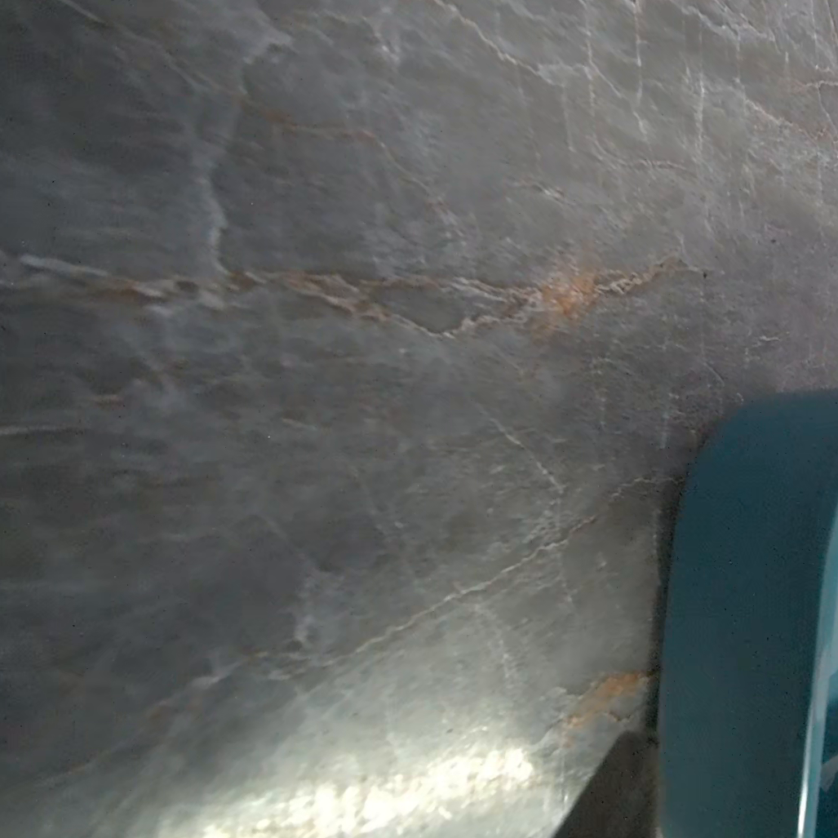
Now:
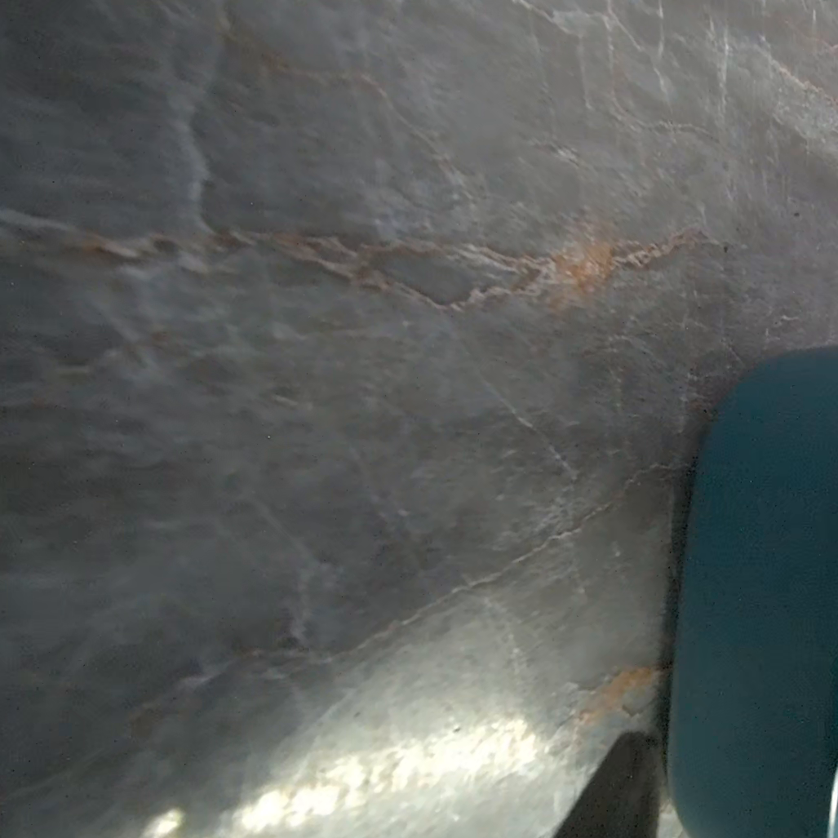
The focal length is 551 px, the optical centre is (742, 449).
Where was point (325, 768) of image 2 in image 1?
[325, 764]
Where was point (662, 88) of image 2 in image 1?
[642, 130]
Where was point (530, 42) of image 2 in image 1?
[517, 94]
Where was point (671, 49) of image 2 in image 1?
[649, 94]
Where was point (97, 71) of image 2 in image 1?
[131, 136]
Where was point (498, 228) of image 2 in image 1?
[487, 262]
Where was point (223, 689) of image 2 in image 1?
[232, 688]
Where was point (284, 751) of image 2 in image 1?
[287, 748]
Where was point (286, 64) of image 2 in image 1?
[296, 123]
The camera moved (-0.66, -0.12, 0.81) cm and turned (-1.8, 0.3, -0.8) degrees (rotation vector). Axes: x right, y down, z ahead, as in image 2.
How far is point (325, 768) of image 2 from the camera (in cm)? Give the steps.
In image 1: (325, 764)
Lens distortion: small, but non-square pixels can throw off triangulation
Depth by eye ≈ 9.8 cm
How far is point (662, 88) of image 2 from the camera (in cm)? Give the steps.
In image 1: (642, 130)
Lens distortion: small, but non-square pixels can throw off triangulation
Depth by eye ≈ 13.2 cm
